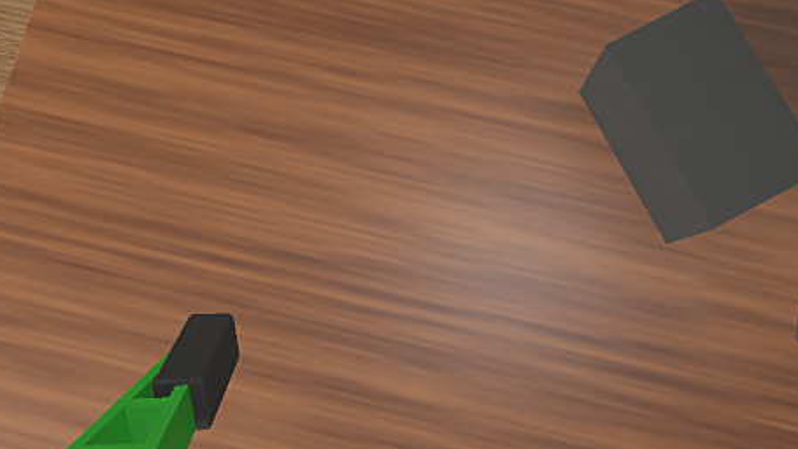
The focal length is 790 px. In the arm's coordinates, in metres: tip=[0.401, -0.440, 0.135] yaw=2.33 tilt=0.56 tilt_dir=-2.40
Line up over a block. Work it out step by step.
Block: pixel (697, 120)
Where the gripper would land: (484, 320)
Error right in the picture ≈ 0.065 m
Error up in the picture ≈ 0.058 m
Picture right, in the arm's axes = (cos(yaw), sin(yaw)) = (cos(2.33), sin(2.33)) = (-0.688, 0.725)
Picture up, in the arm's axes = (-sin(yaw), cos(yaw)) = (-0.725, -0.688)
Move = error right × picture right + error up × picture up = 0.065 × (-0.688, 0.725) + 0.058 × (-0.725, -0.688) = (-0.087, 0.007) m
Target = tip + move = (0.401, -0.440) + (-0.087, 0.007) = (0.314, -0.433) m
Distance to move = √((-0.087)² + 0.007²) = 0.087 m
Lined up already (within 0.02 m)? 0.087 ≥ 0.02, so no
